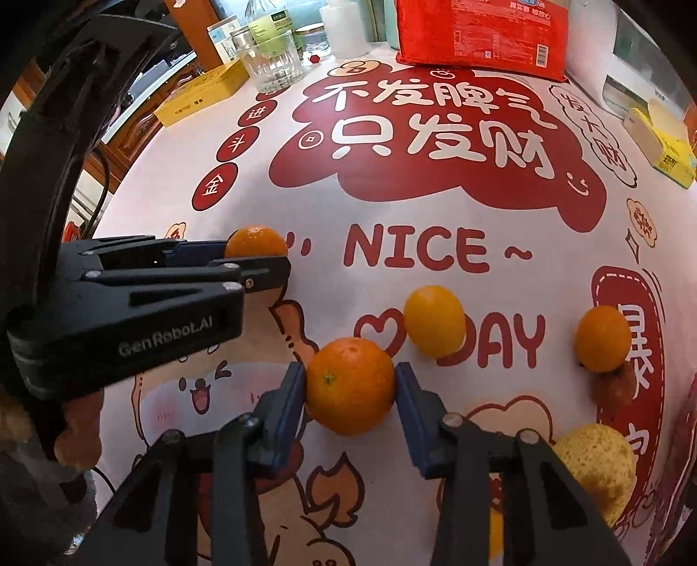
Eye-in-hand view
The camera is separated from the yellower orange by 119 millimetres.
The yellower orange measures 30 millimetres across.
